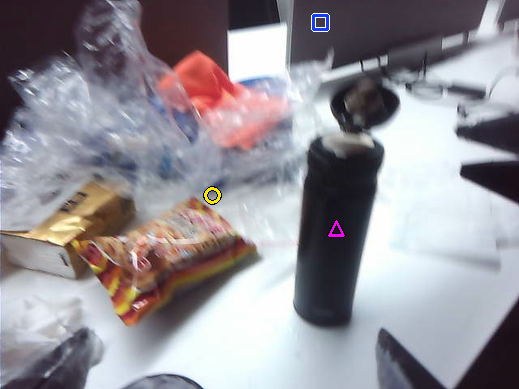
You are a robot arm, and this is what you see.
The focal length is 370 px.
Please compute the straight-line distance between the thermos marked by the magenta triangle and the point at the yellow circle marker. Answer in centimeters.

30 centimeters

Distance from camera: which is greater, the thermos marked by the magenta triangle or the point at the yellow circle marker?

the point at the yellow circle marker

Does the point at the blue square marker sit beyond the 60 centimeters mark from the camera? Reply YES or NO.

YES

